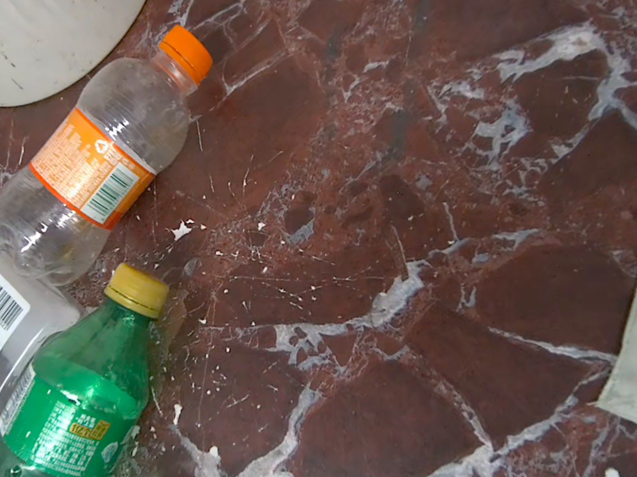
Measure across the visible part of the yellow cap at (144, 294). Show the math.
True size ≈ 2.9 cm
Edges: (111, 278), (163, 304)
Size in the image = √((163 − 111)² + (304 − 278)²) = 58 px
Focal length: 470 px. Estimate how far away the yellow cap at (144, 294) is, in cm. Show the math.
Depth = focal length × true size / size in the image = 470 × 2.9 / 58 = 23.5 cm
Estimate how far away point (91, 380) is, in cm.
22.5
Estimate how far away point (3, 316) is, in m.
0.256
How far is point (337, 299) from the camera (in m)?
0.252
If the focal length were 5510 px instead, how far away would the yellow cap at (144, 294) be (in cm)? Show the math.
Depth = focal length × true size / size in the image = 5510 × 2.9 / 58 = 275.5 cm
